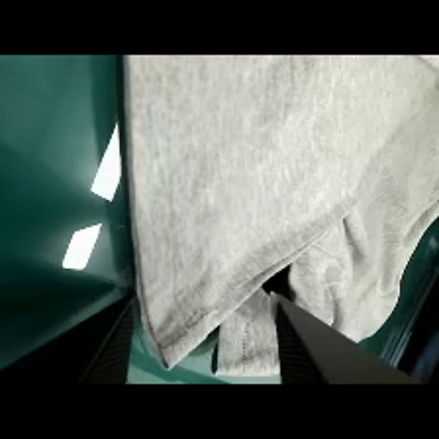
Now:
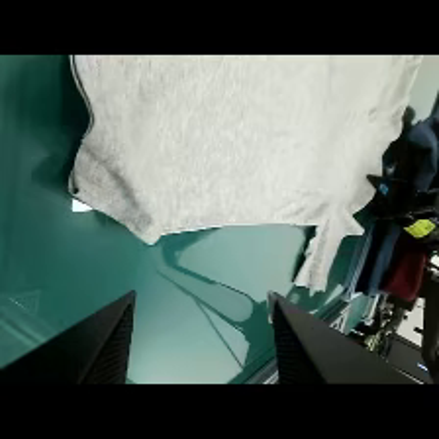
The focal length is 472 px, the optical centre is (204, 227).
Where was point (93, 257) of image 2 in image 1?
out of view
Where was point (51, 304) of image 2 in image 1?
out of view
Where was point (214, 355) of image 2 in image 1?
out of view
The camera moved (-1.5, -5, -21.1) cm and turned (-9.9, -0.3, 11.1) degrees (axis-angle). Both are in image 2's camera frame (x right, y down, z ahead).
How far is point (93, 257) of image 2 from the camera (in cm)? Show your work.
Match in image 1: out of view, so can't triangulate
Depth by eye ≈ 27.9 cm
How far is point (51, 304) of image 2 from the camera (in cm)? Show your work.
Match in image 1: out of view, so can't triangulate
Depth by eye ≈ 26.6 cm
